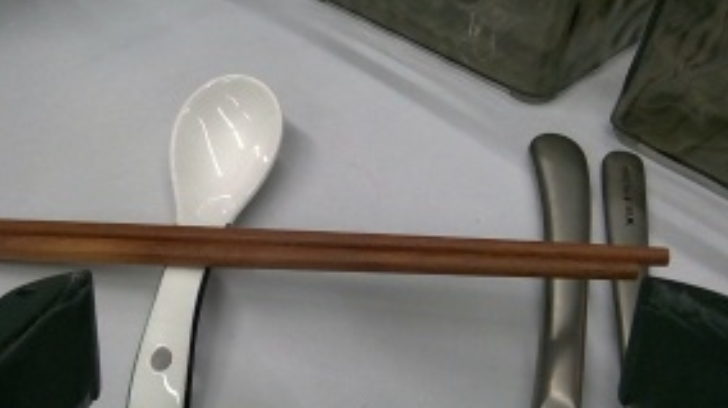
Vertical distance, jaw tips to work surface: 4.8 cm
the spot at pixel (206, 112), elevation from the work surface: 1.7 cm
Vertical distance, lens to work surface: 13.8 cm
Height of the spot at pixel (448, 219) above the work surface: 0.0 cm
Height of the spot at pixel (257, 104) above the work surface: 2.0 cm
